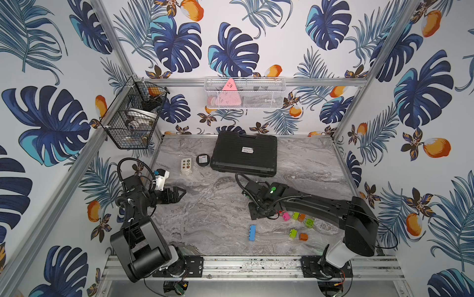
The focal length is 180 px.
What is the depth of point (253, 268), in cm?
76.7
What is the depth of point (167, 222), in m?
0.88
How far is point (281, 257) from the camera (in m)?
0.80
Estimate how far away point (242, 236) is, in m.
0.84
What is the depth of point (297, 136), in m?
1.29
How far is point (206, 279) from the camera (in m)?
0.74
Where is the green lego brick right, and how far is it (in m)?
(309, 222), 0.865 m
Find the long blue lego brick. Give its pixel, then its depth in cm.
(252, 231), 82.8 cm
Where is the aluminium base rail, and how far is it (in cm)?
(255, 269), 76.4 cm
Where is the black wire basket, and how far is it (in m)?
(131, 124), 0.847 m
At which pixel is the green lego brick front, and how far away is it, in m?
(293, 233), 0.826 m
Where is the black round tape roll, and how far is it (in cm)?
(203, 160), 109.0 cm
